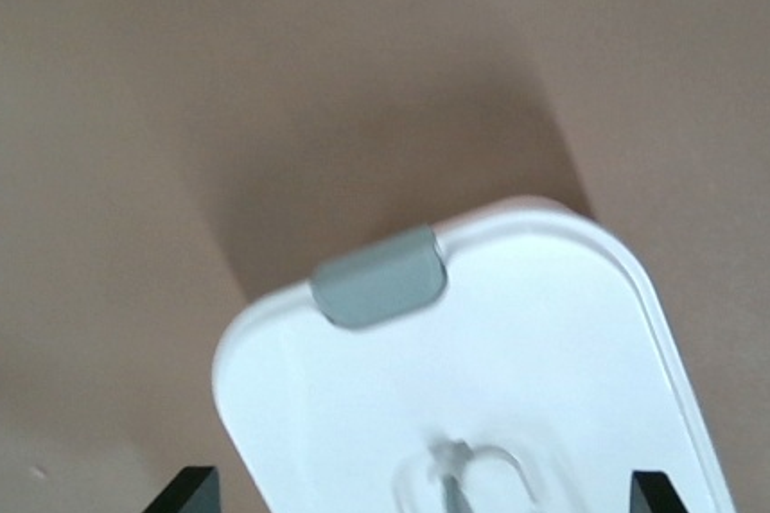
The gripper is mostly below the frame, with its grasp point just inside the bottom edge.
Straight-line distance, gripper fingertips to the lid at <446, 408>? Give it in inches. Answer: Around 7.4 in to the lid at <446, 408>.
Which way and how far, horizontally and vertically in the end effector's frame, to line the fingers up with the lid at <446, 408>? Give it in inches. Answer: It's 0.1 in to the left and 1.4 in down in the gripper's frame.
